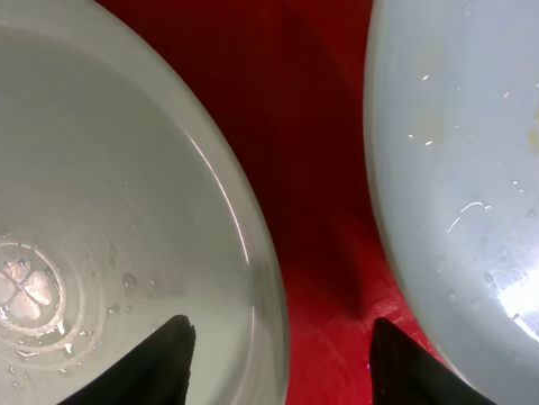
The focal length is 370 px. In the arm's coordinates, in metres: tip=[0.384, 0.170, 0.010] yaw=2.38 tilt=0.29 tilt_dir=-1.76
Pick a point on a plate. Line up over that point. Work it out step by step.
Plate: at (92, 226)
Going straight down, the gripper lands at: (285, 311)
Offset right in the picture ≈ -0.060 m
Offset up in the picture ≈ 0.023 m
Picture right, in the arm's axes = (cos(yaw), sin(yaw)) = (cos(2.38), sin(2.38)) = (-0.724, 0.690)
Picture up, in the arm's axes = (-sin(yaw), cos(yaw)) = (-0.690, -0.724)
Move = offset right · picture right + offset up · picture up = -0.060 · (-0.724, 0.690) + 0.023 · (-0.690, -0.724) = (0.028, -0.058) m
New position = tip + move = (0.384, 0.170) + (0.028, -0.058) = (0.412, 0.112) m
Length of the move = √(0.028² + (-0.058)²) = 0.064 m
Lined up before the move (within 0.02 m)? 0.064 ≥ 0.02, so no
